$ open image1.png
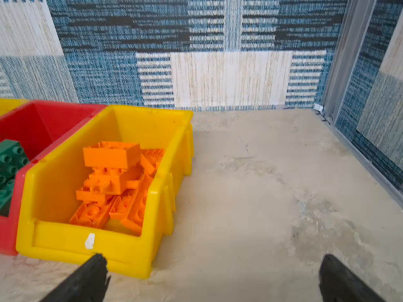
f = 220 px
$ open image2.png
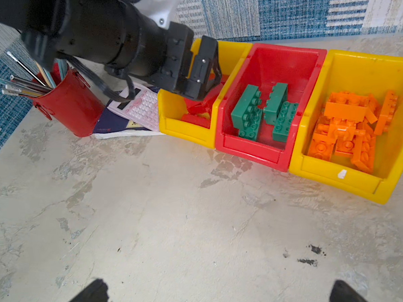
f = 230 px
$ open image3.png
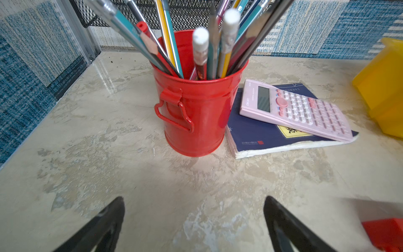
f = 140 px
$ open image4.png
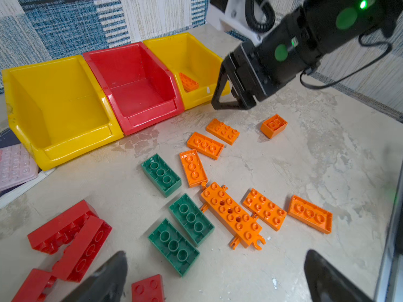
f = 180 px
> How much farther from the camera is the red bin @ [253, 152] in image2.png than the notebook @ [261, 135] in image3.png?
14.6 centimetres.
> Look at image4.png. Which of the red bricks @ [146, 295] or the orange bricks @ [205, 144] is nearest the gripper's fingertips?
The red bricks.
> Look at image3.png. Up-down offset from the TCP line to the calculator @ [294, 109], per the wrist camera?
Up by 0.7 centimetres.
